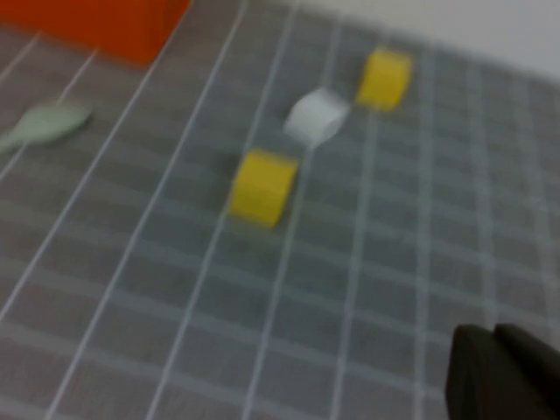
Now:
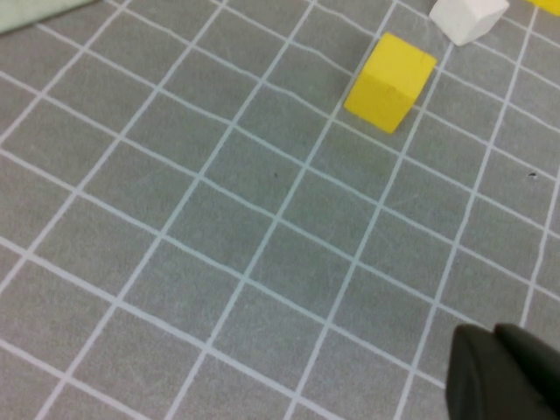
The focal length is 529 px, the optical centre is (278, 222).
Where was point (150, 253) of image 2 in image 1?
[64, 387]
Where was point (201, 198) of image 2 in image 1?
[107, 323]
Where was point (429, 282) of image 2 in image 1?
[332, 352]
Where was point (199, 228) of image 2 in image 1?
[110, 352]
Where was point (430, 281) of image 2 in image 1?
[333, 350]
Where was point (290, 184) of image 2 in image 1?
[190, 292]
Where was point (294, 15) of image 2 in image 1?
[169, 149]
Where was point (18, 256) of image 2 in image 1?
out of view
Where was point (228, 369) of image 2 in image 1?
out of view
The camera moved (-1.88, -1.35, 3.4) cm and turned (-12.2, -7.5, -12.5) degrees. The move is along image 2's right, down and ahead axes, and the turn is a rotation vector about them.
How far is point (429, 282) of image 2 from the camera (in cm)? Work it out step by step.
Match in image 1: (332, 352)
Lens distortion: small
Without the rotation = (332, 352) rotated by (12.2, 7.5, 12.5) degrees = (383, 255)
Parallax in x = 383 - 429 = -46 px
Pixels from centre = 383 - 278 = 105 px
Depth = (focal length * move right - pixels from centre * move ahead) / parallax = (529 * (-1.88) - 105 * 3.4) / (-46) = (-994.52 - 357) / (-46) = -1351.52 / (-46) = 29.4 cm
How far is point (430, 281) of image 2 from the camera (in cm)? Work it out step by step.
Match in image 1: (333, 350)
Lens distortion: small
Without the rotation = (333, 350) rotated by (12.2, 7.5, 12.5) degrees = (384, 253)
Parallax in x = 384 - 430 = -46 px
Pixels from centre = 384 - 278 = 106 px
Depth = (focal length * move right - pixels from centre * move ahead) / parallax = (529 * (-1.88) - 106 * 3.4) / (-46) = (-994.52 - 360.4) / (-46) = -1354.92 / (-46) = 29.5 cm
